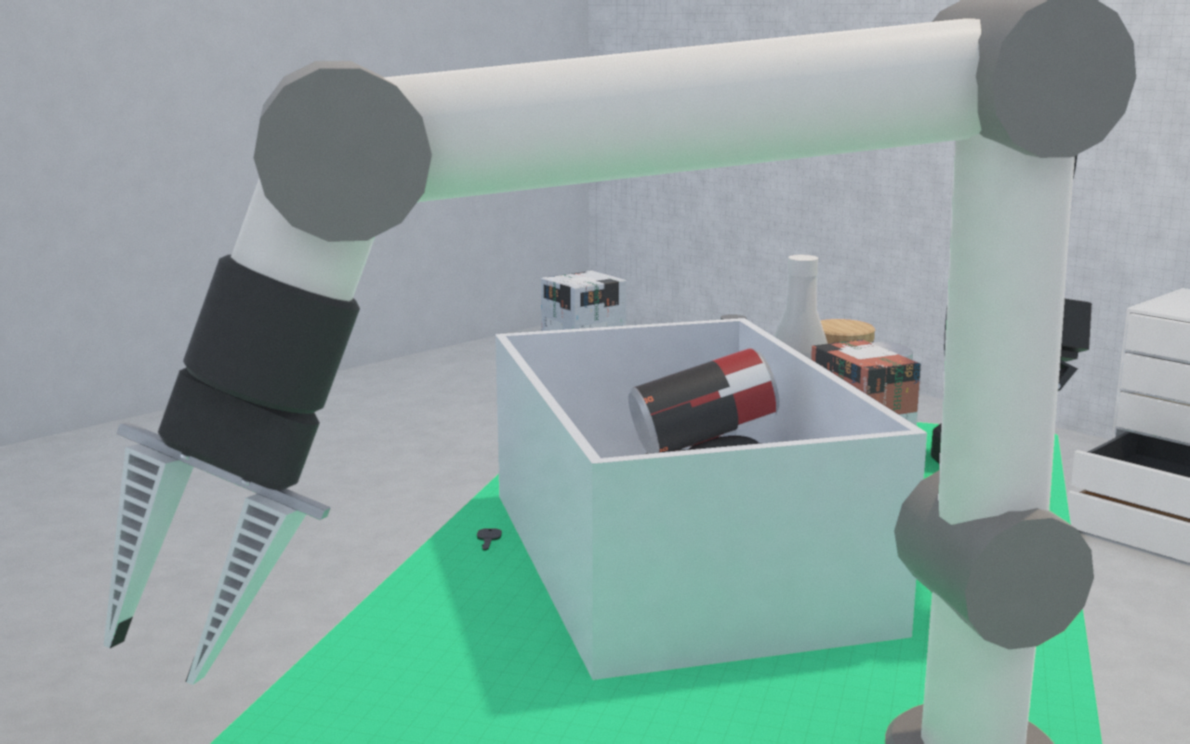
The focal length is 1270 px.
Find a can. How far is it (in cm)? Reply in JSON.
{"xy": [704, 402], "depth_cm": 110.3}
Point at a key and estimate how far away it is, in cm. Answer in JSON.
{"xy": [488, 537], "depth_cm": 118.5}
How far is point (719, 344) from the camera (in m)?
1.300
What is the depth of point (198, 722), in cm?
209.3
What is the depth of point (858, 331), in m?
1.345
